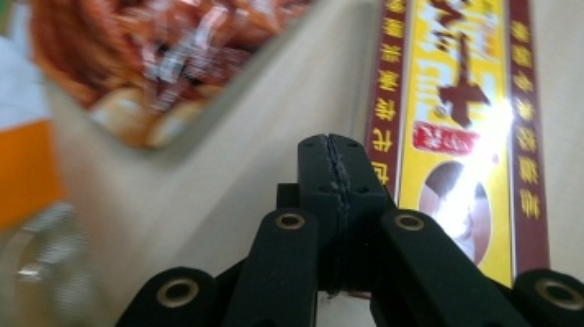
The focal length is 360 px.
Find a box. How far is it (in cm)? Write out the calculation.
Location: (453, 139)
Endpoints: (367, 131), (539, 119)
Size in pixels = sqrt((539 - 367)^2 + (131 - 119)^2) = 172 px
Actual size: about 6.5 cm
Depth = focal length * actual size / size in pixels = 360 * 6.5 / 172 = 13.6 cm
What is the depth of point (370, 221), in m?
0.079
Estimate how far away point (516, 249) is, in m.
0.116
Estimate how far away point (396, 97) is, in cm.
13.0
